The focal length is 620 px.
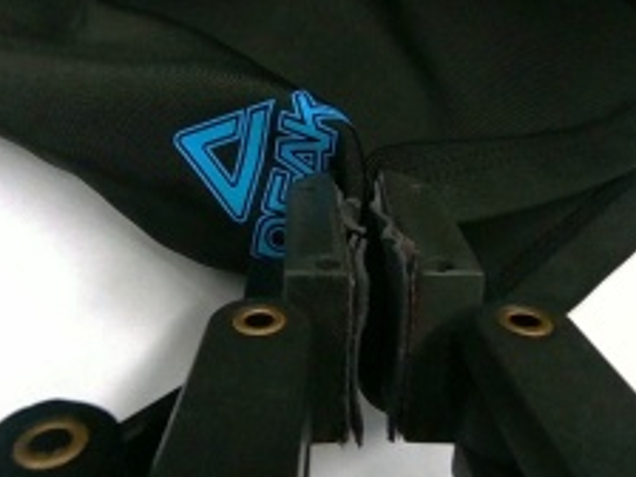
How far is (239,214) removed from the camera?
123 mm

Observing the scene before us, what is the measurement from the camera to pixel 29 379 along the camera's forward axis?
0.417ft

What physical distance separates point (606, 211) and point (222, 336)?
0.11 m

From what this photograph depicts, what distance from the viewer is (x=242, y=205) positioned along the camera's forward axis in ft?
0.40

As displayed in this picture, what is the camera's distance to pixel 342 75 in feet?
0.53

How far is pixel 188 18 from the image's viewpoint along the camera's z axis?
0.17 metres

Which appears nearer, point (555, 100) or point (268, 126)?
point (268, 126)

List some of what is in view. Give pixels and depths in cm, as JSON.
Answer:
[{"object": "black cloth", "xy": [489, 35], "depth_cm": 17.0}]

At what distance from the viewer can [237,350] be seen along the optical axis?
6.9cm

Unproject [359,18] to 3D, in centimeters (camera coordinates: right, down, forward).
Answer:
(1.1, -6.2, 17.0)

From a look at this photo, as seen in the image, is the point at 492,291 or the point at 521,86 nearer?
the point at 492,291

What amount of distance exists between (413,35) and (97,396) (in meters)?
0.12

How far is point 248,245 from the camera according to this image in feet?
0.40

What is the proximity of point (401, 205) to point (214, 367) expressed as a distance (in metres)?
0.04

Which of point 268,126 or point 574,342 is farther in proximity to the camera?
point 268,126

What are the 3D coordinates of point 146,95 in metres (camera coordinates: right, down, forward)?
(-0.037, -0.031, 0.129)

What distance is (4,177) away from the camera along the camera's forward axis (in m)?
0.15
